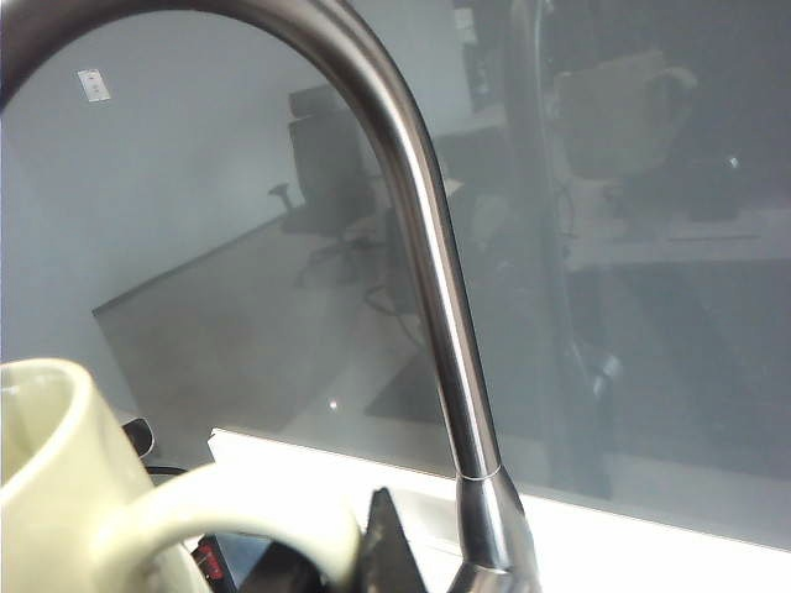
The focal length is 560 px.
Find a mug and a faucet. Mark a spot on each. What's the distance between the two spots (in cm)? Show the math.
Mug: pixel (624, 108), depth ≈ 24.9 cm
Faucet: pixel (325, 30), depth ≈ 19.7 cm
Offset in the image plane ≈ 12.5 cm
Depth offset = 24.9 - 19.7 = 5.2 cm
Total distance = sqrt(offset in the image plane^2 + depth offset^2) = sqrt(12.5^2 + 5.2^2) = 13.5 cm
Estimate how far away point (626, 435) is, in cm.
32.1
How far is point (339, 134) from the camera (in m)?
0.319
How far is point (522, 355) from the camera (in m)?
0.332
